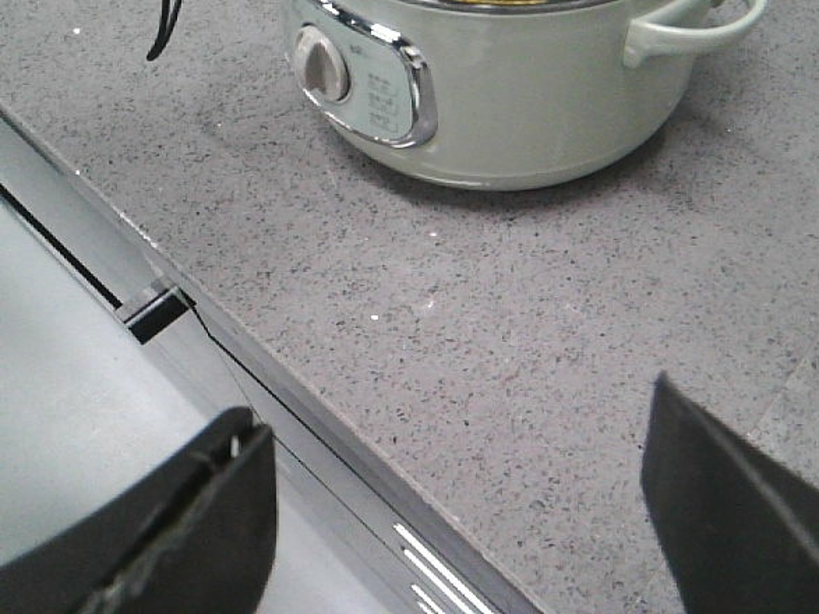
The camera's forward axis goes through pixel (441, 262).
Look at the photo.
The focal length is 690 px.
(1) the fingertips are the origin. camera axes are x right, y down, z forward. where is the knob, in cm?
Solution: [-6.5, -13.1, 22.7]
